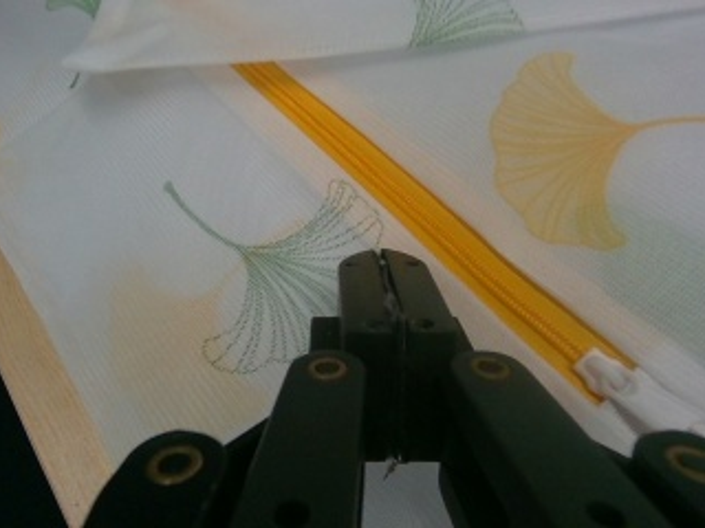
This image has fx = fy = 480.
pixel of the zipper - (424, 221)
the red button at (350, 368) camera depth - Not in this picture
